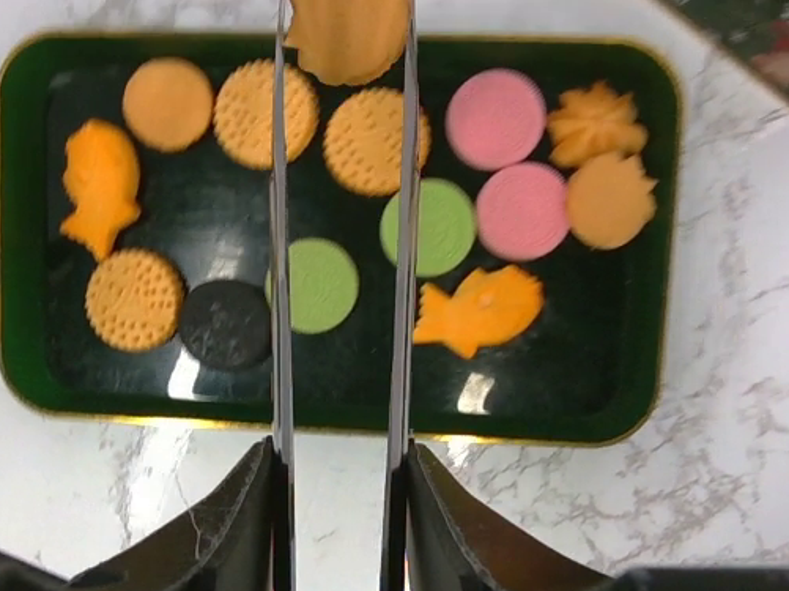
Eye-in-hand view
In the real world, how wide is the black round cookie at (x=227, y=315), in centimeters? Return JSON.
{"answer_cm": 4.4}
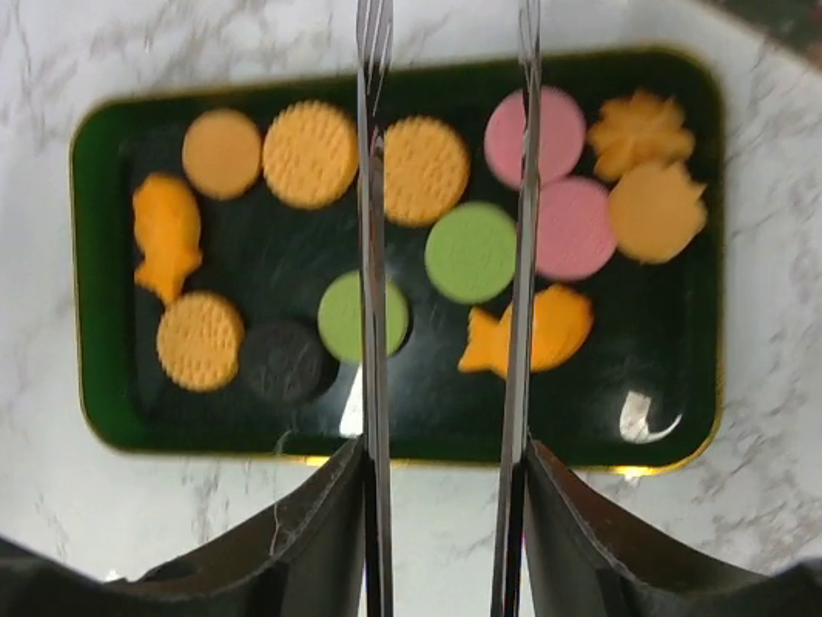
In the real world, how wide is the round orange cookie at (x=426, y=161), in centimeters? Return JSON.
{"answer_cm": 3.9}
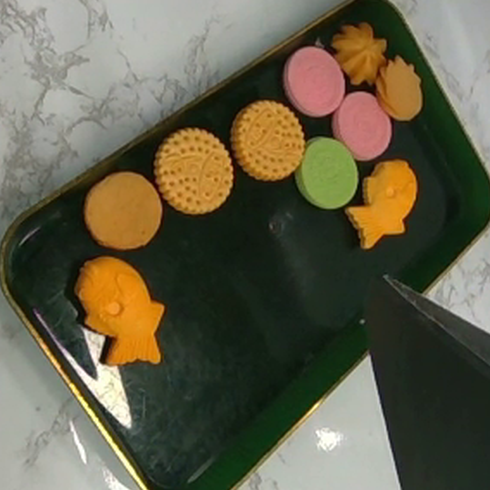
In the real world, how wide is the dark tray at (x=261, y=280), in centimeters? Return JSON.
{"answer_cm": 18.0}
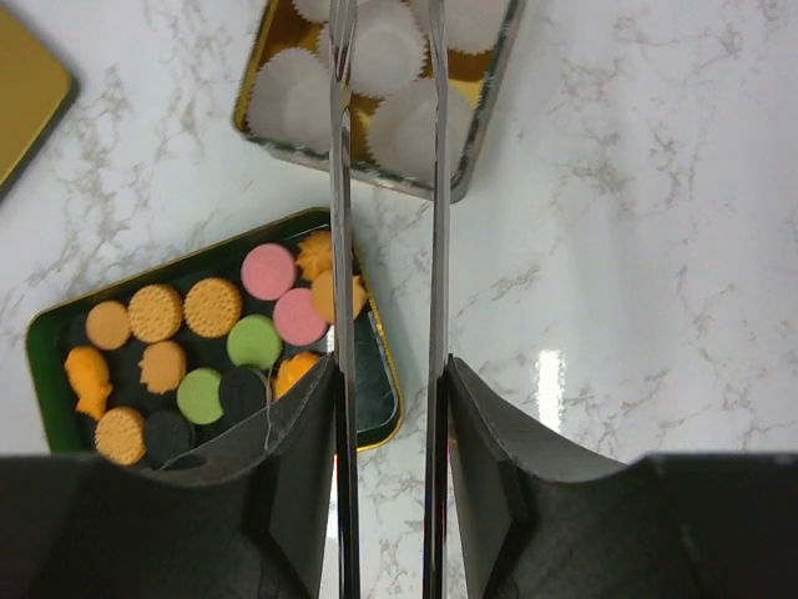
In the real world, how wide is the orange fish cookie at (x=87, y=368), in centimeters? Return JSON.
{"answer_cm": 3.4}
